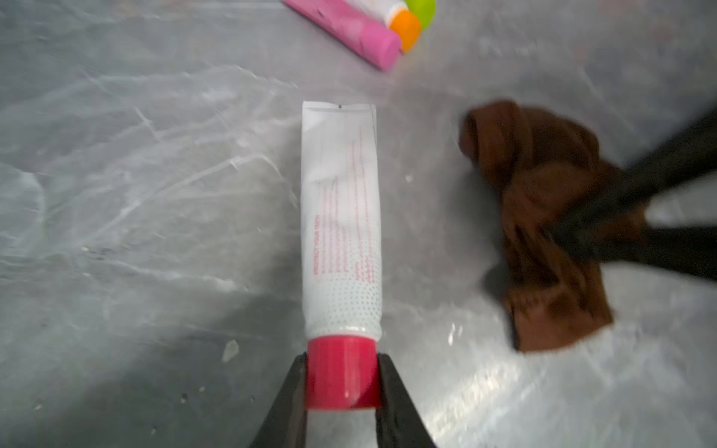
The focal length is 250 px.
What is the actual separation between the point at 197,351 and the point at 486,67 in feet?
1.119

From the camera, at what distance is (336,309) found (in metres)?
0.094

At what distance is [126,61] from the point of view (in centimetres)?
25.3

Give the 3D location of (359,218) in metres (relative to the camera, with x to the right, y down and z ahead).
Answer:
(0.005, -0.003, 0.111)

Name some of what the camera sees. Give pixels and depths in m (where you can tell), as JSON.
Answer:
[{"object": "green cap", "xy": [420, 10]}, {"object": "white toothpaste tube", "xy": [341, 217], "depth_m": 0.111}, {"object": "orange cap", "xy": [406, 27], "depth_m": 0.234}, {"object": "grey marbled table", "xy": [155, 194], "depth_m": 0.203}, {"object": "brown cloth", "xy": [542, 202], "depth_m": 0.123}, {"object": "pink tube", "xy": [350, 31], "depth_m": 0.238}]

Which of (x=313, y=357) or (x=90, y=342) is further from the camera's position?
(x=90, y=342)

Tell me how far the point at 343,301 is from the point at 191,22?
1.111 feet

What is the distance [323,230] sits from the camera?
10.8 cm

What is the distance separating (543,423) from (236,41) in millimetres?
393

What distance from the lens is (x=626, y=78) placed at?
0.818ft

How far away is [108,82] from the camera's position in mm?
244

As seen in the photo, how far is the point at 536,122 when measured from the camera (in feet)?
0.624

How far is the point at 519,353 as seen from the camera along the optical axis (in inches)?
6.50

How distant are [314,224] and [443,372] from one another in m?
0.128

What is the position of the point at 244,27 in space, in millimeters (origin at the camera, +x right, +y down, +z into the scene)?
(-112, -199, 269)

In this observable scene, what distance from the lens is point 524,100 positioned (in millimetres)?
239

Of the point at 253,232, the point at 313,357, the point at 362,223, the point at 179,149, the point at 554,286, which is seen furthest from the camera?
the point at 179,149

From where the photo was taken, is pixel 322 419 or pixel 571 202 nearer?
pixel 571 202
